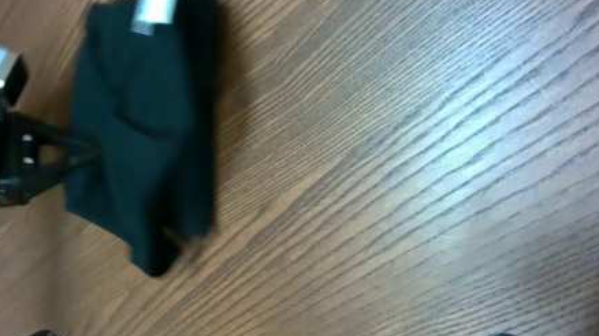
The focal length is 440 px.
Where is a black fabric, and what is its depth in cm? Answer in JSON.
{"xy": [144, 84], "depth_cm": 34.9}
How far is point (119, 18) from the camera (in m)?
0.35
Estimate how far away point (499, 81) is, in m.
0.25
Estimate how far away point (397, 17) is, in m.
0.28
